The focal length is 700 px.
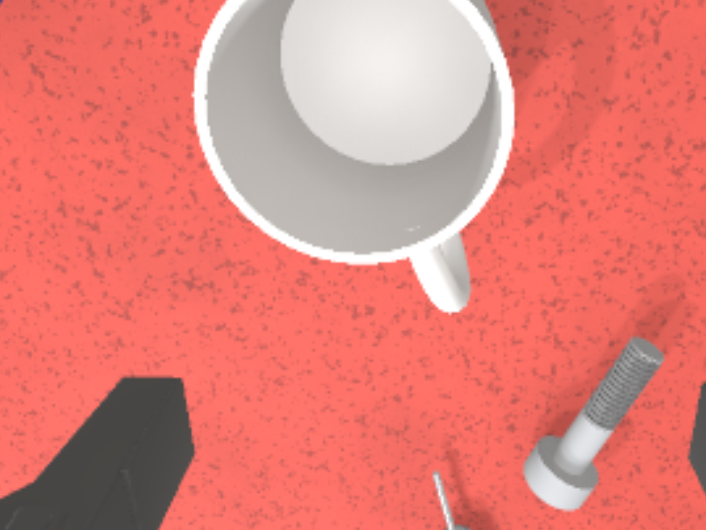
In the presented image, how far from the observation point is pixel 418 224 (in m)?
0.204

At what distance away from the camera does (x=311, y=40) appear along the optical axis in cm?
25.1

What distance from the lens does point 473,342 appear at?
300 millimetres

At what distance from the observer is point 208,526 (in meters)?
0.370

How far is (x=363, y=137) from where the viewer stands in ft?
0.865

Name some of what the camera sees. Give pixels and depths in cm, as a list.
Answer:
- mug (360, 106): 25.8 cm
